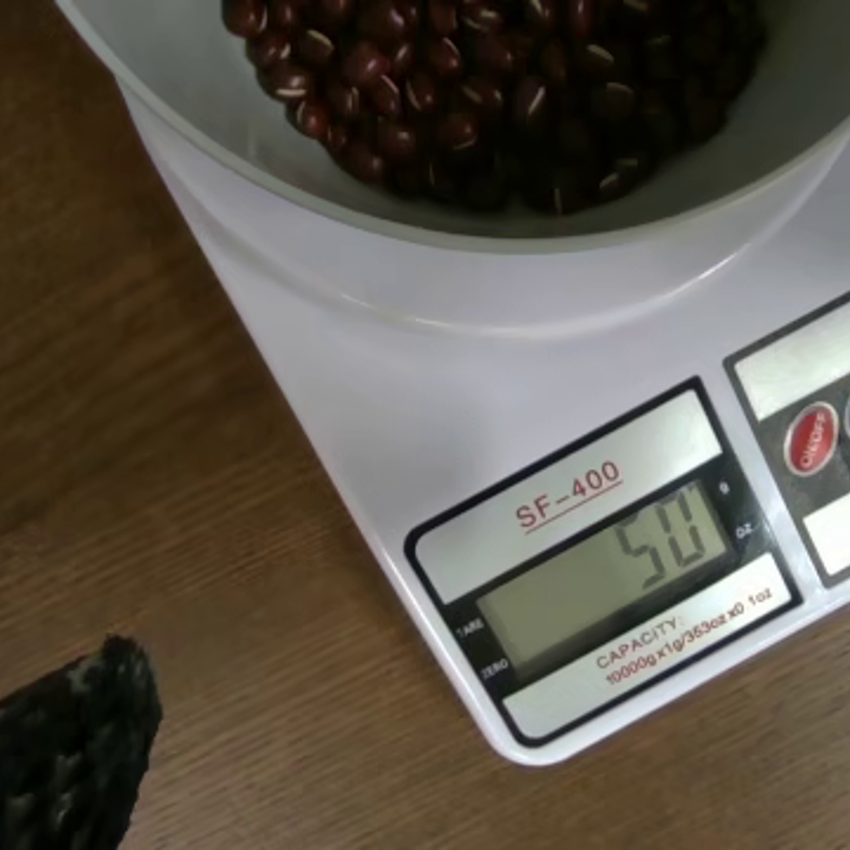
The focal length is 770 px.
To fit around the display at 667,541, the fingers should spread 0.016 m.
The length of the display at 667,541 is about 0.051 m.
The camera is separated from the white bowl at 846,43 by 0.105 m.
